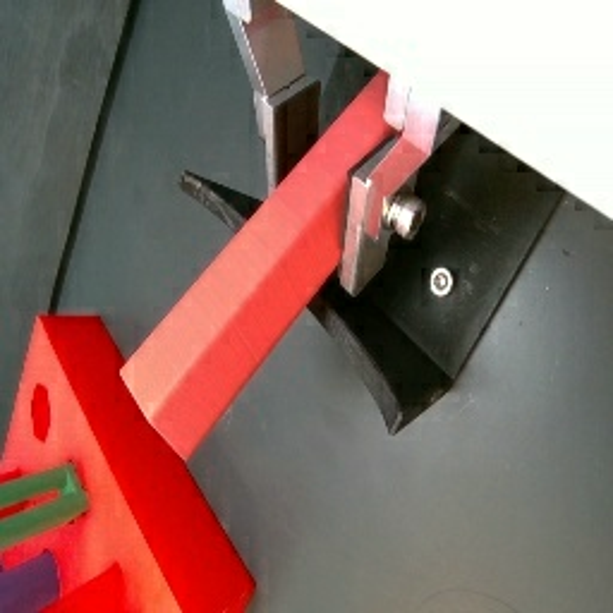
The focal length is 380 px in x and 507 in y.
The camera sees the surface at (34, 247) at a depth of 0.36 meters.
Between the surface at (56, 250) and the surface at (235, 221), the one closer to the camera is the surface at (235, 221).
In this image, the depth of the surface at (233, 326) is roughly 0.12 meters.
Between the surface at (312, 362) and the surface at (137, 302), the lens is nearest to the surface at (312, 362).
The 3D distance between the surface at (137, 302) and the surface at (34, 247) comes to 0.14 meters.
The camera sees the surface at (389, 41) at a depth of 0.08 meters.
